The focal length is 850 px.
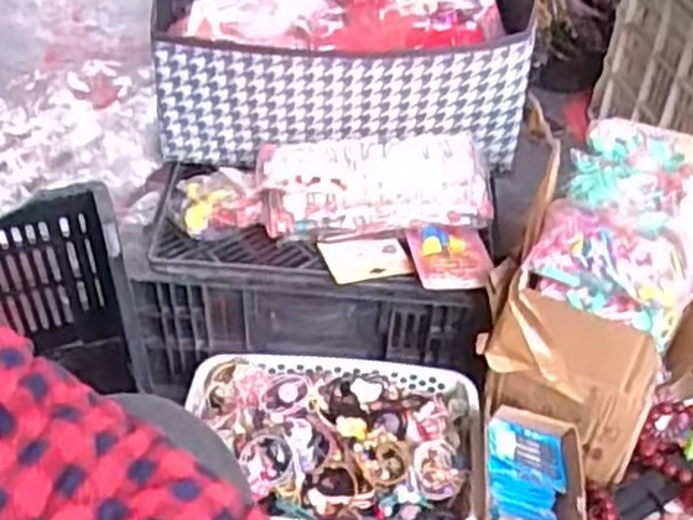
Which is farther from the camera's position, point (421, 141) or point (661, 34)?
point (661, 34)

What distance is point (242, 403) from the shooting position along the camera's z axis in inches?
34.43

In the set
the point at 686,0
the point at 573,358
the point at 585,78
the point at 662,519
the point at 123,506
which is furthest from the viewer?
the point at 585,78

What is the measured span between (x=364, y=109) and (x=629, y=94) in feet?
1.94

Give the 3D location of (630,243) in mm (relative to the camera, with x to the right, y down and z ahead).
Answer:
(250, -14, 757)

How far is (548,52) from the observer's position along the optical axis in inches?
57.68

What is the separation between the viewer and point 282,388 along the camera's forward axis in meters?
0.87

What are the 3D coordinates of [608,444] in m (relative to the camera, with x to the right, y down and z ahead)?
(0.262, 0.185, 0.846)

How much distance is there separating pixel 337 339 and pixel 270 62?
30.5 centimetres

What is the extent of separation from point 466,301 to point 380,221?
122mm

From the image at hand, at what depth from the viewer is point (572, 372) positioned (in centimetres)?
77.2

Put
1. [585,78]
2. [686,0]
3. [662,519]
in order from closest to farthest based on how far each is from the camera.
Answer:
[662,519] → [686,0] → [585,78]

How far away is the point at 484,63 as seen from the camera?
0.87 meters

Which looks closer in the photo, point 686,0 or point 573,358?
point 573,358

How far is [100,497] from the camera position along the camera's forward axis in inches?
10.75

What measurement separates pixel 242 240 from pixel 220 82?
166mm

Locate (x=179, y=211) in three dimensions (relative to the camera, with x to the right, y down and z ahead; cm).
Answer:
(-18.2, -5.2, 92.3)

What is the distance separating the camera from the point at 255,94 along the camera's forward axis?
0.90 meters

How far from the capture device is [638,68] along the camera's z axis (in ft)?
4.23

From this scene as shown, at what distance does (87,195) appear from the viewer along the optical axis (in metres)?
0.87

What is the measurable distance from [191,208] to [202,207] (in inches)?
0.56

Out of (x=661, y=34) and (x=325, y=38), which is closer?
(x=325, y=38)

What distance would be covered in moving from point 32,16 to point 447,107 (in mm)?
1116
